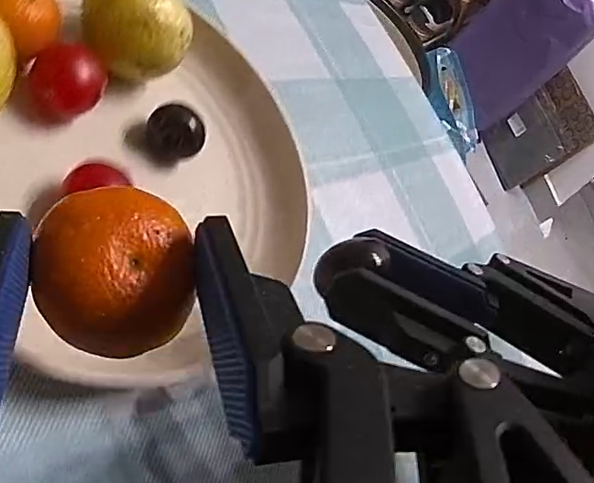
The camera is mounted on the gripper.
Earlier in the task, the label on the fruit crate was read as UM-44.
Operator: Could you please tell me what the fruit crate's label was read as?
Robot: UM-44
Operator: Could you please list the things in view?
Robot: A gripper, a cream plate, orange, red, yellow and dark fruit, a checked cloth, and a purple item in the background.
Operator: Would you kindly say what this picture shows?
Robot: It shows a black gripper at an orange citrus fruit over a cream plate of colourful fruit on a checked cloth.
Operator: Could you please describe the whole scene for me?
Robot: A gripper with dark, ribbed finger pads is around an orange citrus fruit above a cream plate. Other fruit in red, yellow, orange and a very dark colour sits on the plate, which rests on a pale blue and white checked cloth. Beyond the cloth there are a purple item and some other objects in the background.
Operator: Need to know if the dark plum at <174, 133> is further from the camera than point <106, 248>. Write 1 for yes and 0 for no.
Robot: 1
